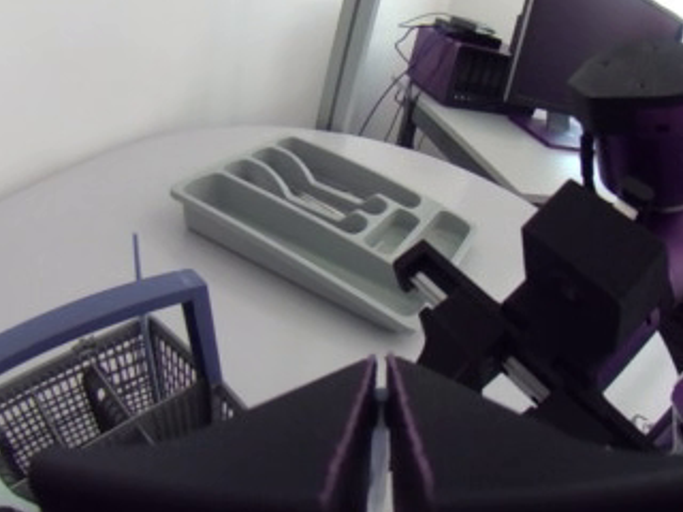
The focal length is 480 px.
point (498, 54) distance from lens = 50.6 inches
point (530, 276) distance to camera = 6.7 inches
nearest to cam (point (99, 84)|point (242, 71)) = point (99, 84)
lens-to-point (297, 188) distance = 29.9 inches
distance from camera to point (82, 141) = 28.8 inches
